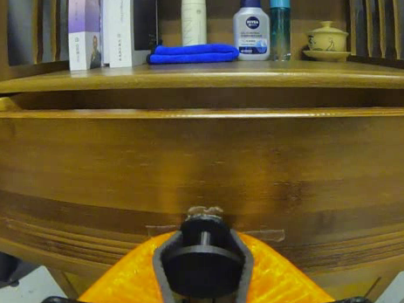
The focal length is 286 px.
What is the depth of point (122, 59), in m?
0.39
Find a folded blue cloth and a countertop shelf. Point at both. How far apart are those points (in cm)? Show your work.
Folded blue cloth: at (194, 53), depth ≈ 41.6 cm
Countertop shelf: at (257, 77), depth ≈ 23.8 cm
Offset in the image plane ≈ 9.6 cm
Depth offset = 41.6 - 23.8 = 17.8 cm
Straight-line distance = √(offset in the image plane² + depth offset²) = √(9.6² + 17.8²) = 20.2 cm
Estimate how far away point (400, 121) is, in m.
0.13
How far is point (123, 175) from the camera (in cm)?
14.2
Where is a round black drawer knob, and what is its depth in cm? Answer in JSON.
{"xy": [204, 258], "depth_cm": 10.7}
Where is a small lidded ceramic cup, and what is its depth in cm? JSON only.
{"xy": [327, 39], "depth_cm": 45.1}
